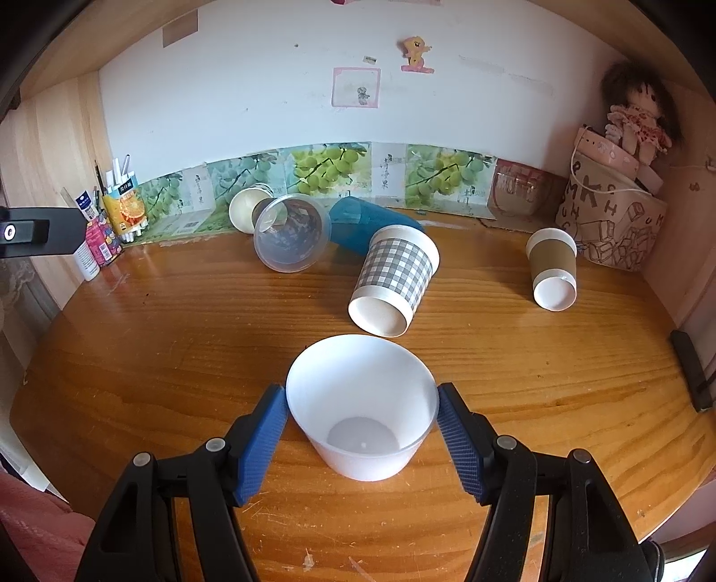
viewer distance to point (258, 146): 384 millimetres
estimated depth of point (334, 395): 133 millimetres
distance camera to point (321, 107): 340 millimetres
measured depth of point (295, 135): 375 millimetres
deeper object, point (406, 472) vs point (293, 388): point (406, 472)
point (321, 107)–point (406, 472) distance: 477 millimetres
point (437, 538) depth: 129 millimetres
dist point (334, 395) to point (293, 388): 27 millimetres
